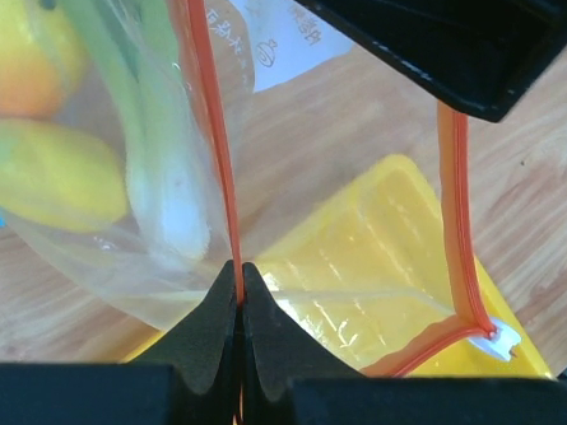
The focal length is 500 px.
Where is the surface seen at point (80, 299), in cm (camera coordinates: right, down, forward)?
(-14.1, 6.1, 33.5)

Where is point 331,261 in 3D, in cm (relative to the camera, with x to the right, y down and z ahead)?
(3.7, 3.8, 39.3)

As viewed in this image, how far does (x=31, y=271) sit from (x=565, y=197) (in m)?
0.470

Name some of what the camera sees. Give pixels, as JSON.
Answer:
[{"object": "yellow fruit", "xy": [43, 169]}, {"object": "orange fruit", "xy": [5, 52]}, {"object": "red-orange zip strip", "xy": [215, 129]}]

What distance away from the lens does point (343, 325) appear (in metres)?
0.396

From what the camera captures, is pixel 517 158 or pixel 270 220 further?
pixel 517 158

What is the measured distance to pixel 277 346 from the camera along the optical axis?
0.085m

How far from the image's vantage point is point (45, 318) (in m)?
0.326

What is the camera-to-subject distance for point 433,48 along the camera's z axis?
9.4 centimetres

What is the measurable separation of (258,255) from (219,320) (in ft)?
0.927

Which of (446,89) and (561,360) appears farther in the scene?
(561,360)

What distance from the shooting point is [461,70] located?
3.64 inches

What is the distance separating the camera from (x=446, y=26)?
94 millimetres

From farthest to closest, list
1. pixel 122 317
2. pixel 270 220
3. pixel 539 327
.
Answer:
pixel 539 327
pixel 270 220
pixel 122 317

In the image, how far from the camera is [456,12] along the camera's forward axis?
0.092 m

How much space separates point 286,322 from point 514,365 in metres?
0.366

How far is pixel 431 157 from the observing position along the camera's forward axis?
1.447 feet
